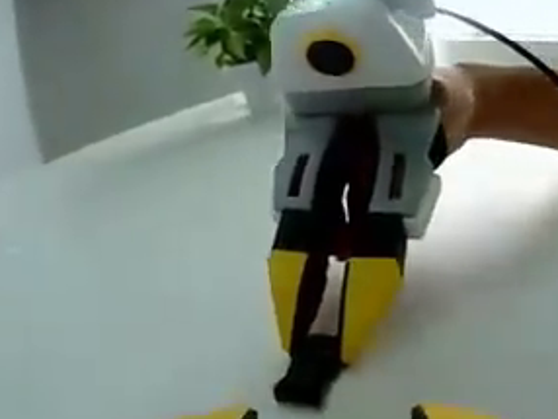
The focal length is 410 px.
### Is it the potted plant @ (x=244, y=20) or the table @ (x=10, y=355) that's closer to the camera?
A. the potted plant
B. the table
B

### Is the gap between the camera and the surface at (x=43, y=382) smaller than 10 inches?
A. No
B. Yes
B

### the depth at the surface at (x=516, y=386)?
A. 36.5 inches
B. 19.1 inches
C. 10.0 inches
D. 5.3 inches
D

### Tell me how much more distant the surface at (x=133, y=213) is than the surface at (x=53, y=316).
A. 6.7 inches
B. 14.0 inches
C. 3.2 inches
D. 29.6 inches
A

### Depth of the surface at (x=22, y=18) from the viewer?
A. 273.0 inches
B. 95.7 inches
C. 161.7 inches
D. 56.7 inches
B

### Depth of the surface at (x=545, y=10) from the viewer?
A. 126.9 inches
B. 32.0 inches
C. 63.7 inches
C

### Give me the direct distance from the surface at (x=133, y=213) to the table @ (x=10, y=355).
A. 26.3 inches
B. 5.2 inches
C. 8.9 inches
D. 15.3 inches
C

